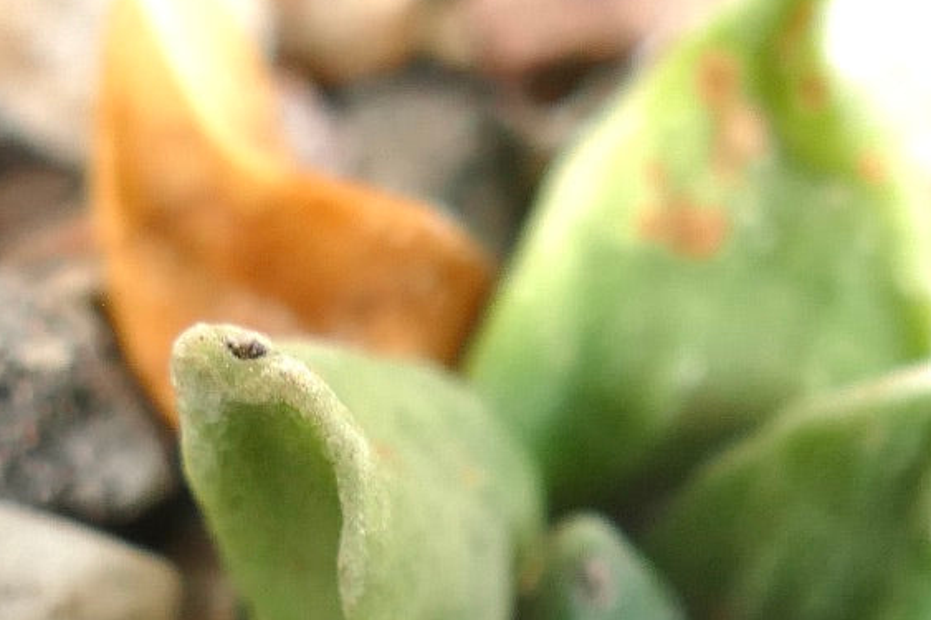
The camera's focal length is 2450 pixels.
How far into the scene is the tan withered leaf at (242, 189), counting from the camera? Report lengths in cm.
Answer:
about 6.6 cm
